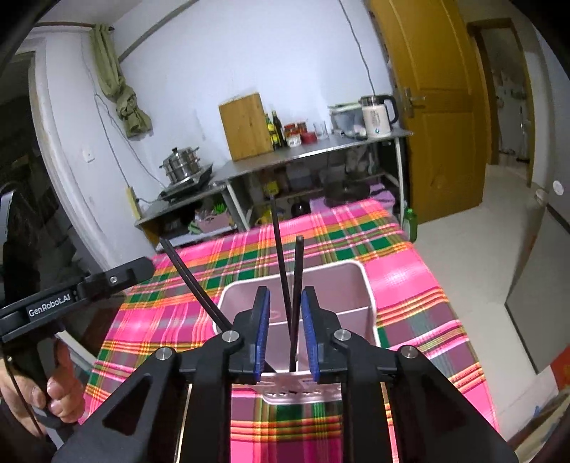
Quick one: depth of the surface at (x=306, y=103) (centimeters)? Its depth is about 131.6 cm.
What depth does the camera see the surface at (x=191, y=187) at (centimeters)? Its depth is about 121.1 cm.
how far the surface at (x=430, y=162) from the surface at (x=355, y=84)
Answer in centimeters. Just about 75.6 cm.
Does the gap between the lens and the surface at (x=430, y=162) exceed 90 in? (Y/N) N
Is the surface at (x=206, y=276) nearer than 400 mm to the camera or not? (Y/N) N
